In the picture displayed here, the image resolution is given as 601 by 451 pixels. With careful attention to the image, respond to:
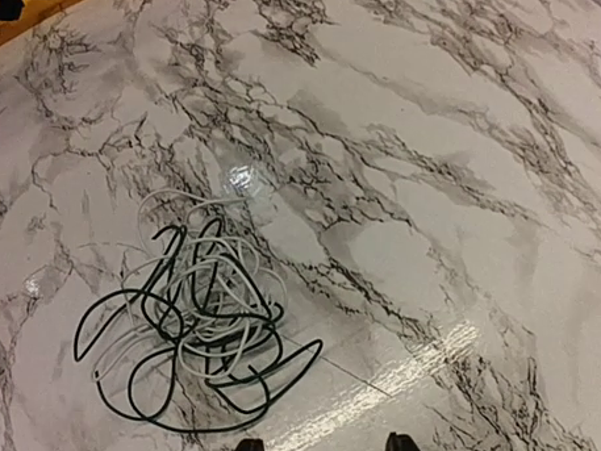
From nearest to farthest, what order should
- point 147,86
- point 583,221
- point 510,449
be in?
1. point 510,449
2. point 583,221
3. point 147,86

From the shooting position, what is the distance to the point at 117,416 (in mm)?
220

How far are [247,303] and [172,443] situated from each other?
0.287 feet

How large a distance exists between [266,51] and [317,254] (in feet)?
0.60

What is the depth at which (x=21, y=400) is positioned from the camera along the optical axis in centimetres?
22.6

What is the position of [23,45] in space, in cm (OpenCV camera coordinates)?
(-30.0, -19.2, 40.0)

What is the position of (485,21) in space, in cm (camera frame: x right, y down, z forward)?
(16.2, -18.1, 35.1)

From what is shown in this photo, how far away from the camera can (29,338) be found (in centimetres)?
24.5

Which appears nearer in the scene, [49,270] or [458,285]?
[458,285]

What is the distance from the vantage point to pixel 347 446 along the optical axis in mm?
206

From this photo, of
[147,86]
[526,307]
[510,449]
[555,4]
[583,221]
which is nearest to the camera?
[510,449]

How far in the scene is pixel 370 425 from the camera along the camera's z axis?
0.21 m

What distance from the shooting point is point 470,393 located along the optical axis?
21.3cm

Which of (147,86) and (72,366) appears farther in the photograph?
(147,86)

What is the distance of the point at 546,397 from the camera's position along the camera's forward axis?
0.675 ft

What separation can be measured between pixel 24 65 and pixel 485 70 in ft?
1.41

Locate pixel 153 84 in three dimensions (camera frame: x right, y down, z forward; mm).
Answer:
(-118, -112, 339)

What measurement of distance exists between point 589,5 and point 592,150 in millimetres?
214

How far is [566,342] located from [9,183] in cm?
39.9

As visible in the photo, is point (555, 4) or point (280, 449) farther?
point (555, 4)

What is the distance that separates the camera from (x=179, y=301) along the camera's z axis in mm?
249

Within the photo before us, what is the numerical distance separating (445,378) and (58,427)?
0.22 metres

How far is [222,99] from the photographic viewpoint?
323 mm
